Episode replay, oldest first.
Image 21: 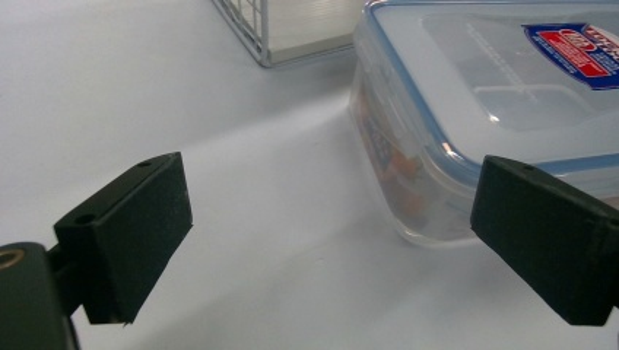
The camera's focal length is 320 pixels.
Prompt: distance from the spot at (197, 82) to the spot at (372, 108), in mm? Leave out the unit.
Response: 126

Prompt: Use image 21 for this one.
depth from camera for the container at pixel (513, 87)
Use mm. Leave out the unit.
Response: 131

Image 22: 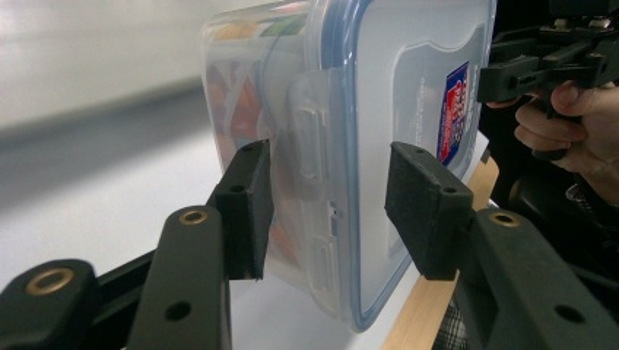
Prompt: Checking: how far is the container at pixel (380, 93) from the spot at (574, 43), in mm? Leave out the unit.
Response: 207

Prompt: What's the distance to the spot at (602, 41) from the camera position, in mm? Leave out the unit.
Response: 208

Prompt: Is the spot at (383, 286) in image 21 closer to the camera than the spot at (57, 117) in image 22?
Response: Yes.

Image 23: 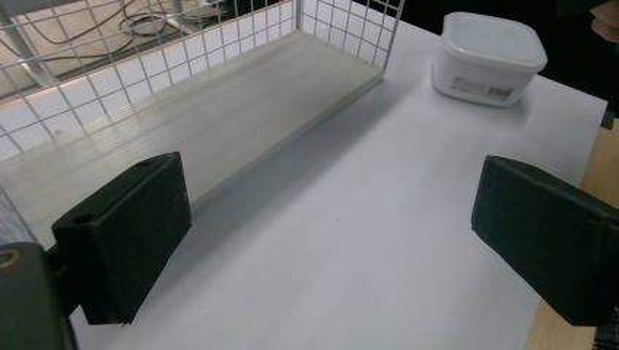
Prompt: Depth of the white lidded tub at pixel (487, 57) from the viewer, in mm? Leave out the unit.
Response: 351

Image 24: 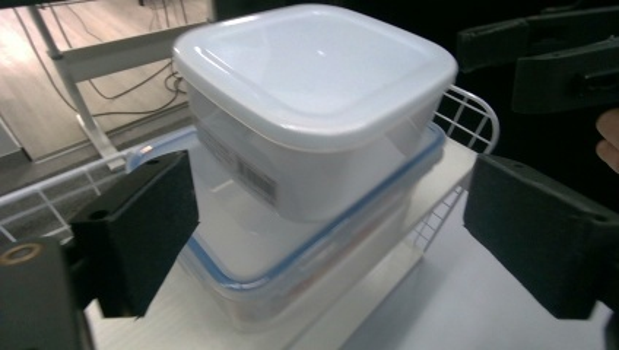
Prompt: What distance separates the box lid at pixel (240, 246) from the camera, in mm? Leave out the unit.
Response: 151

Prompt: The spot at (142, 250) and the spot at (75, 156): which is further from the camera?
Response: spot at (75, 156)

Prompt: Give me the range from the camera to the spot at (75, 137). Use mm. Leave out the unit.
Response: 1508

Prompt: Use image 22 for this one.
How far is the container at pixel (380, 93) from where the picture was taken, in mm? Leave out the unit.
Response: 119

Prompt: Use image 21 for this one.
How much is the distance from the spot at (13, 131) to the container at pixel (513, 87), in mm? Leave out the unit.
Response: 257

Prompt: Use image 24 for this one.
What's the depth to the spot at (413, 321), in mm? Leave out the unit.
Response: 402

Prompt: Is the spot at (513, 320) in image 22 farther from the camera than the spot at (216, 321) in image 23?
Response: No.

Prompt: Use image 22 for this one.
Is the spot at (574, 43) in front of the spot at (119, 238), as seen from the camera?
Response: No.

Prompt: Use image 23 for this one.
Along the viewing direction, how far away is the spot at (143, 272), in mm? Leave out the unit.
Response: 74

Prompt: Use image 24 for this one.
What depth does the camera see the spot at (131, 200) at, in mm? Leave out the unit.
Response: 68

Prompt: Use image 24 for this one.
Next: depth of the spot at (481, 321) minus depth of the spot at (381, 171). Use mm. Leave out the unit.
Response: 228

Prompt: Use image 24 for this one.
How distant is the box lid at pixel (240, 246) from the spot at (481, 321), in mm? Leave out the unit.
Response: 397

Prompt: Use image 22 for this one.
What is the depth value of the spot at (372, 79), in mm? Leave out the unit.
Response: 110

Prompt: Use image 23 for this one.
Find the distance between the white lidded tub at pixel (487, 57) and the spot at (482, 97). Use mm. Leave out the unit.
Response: 53

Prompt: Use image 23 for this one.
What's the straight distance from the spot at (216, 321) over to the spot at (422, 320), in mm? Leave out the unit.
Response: 143

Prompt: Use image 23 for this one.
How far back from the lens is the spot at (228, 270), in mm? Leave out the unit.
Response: 236

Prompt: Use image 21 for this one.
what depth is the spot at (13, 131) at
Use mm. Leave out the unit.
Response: 179

